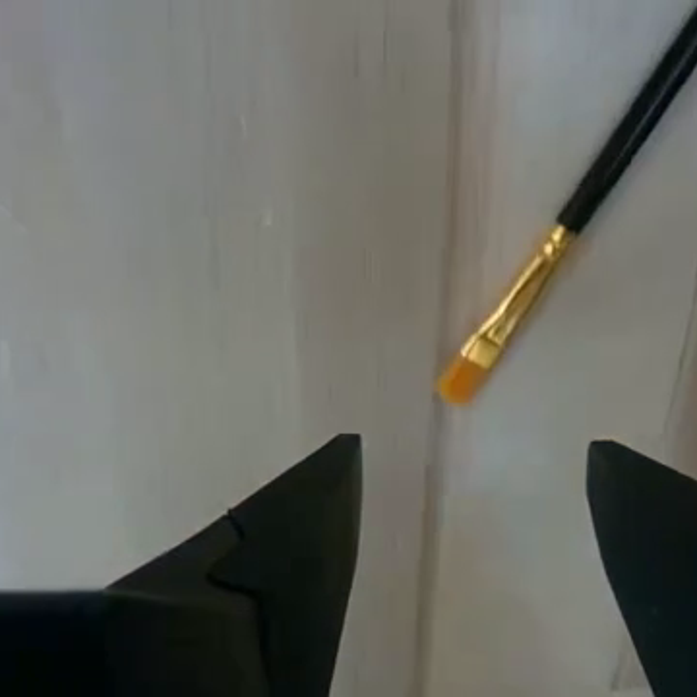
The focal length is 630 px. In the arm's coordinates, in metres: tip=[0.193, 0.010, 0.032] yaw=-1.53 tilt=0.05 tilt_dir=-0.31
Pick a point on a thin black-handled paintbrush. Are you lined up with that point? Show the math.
Thin black-handled paintbrush: at (481, 351)
Spot straight below the gripper: (461, 386)
Gap right in the picture ~ 0.004 m
Gap up in the picture ~ 0.009 m
Picture right, in the arm's axes = (cos(yaw), sin(yaw)) = (cos(-1.53), sin(-1.53)) = (0.041, -0.999)
Picture up, in the arm's axes = (-sin(yaw), cos(yaw)) = (0.999, 0.041)
Move = gap right * picture right + gap up * picture up = 0.004 * (0.041, -0.999) + 0.009 * (0.999, 0.041) = (0.009, -0.004) m
Target = tip + move = (0.193, 0.010) + (0.009, -0.004) = (0.202, 0.006) m
Distance to move = sqrt(0.009**2 + (-0.004)**2) = 0.010 m
Lined up (within 0.02 m)? 0.010 < 0.02, so yes
